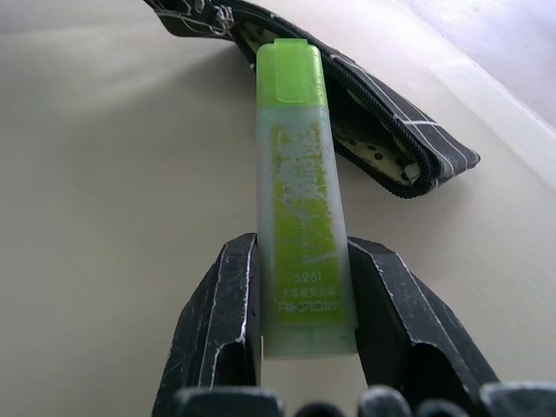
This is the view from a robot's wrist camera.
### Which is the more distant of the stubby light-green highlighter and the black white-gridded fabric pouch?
The black white-gridded fabric pouch

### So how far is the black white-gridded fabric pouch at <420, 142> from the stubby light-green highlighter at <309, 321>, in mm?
About 115 millimetres

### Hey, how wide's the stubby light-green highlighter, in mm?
About 22 millimetres

